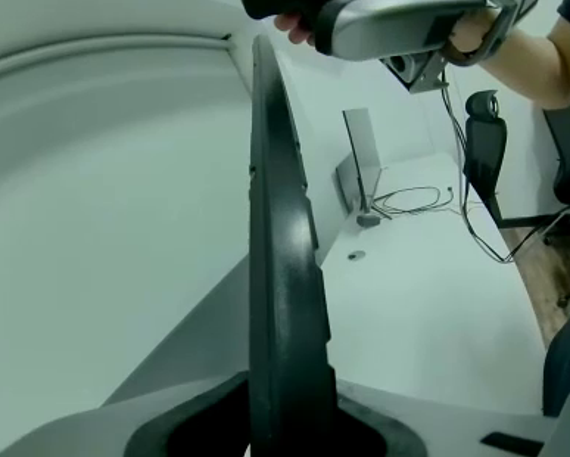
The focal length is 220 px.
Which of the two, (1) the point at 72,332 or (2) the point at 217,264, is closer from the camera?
(1) the point at 72,332

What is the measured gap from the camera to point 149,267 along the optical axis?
0.51 m

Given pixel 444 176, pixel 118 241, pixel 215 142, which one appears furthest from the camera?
pixel 444 176

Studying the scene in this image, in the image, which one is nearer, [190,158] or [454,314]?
[454,314]

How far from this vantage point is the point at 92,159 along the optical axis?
43.8cm

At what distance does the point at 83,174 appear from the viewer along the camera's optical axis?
0.42m

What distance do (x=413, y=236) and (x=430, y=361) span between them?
1.590 feet

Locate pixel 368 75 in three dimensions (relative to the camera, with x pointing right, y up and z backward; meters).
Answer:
(0.623, 1.142, -1.504)

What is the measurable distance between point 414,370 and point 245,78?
4.577 feet

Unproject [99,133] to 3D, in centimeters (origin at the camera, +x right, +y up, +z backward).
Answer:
(-46.7, 26.7, -45.9)

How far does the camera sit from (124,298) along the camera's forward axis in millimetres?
441

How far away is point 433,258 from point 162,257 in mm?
770

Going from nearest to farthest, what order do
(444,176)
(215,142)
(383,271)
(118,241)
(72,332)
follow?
(72,332), (118,241), (383,271), (215,142), (444,176)

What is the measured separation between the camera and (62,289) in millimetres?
339

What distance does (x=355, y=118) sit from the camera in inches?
36.43

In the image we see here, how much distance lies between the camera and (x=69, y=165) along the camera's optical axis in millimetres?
393

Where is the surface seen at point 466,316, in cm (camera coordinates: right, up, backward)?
(40.0, -17.3, -39.1)

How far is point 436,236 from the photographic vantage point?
68.5cm

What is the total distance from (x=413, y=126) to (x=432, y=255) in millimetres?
1349

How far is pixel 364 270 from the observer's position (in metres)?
0.67

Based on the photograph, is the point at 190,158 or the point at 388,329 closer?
the point at 388,329

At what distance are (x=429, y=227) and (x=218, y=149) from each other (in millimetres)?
806

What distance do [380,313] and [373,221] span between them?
483 mm
